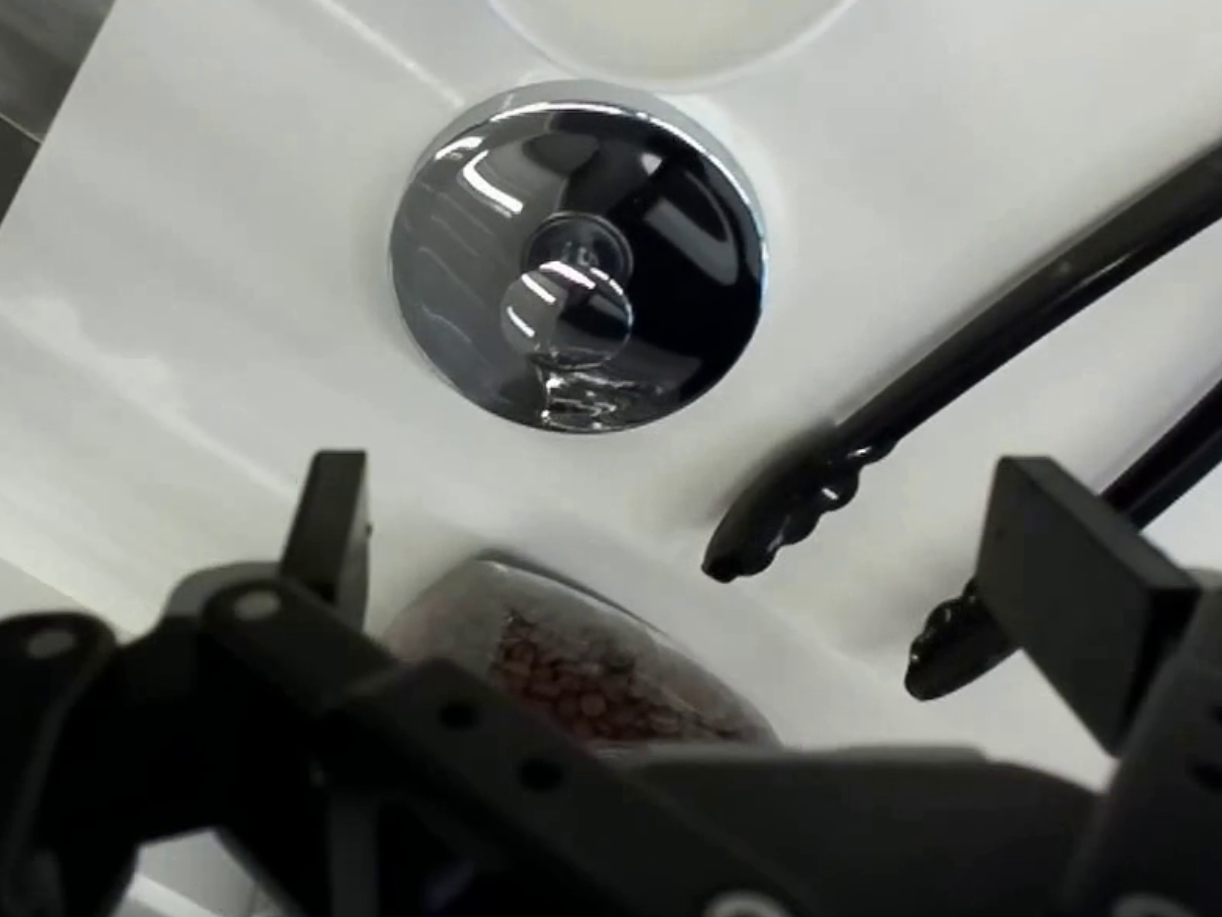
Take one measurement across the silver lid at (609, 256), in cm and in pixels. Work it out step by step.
Physical size ≈ 12.5 cm
Opposite edges: (391, 256), (764, 256)
Size in pixels = 764 − 391 = 373 px
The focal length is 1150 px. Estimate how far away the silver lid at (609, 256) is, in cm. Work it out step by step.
Depth = focal length × physical size / size in pixels = 1150 × 12.5 / 373 = 38.5 cm
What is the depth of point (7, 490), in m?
0.517
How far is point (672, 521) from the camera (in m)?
0.462
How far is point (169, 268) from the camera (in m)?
0.433
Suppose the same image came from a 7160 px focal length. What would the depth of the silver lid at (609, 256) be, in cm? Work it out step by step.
Depth = focal length × physical size / size in pixels = 7160 × 12.5 / 373 = 239.9 cm
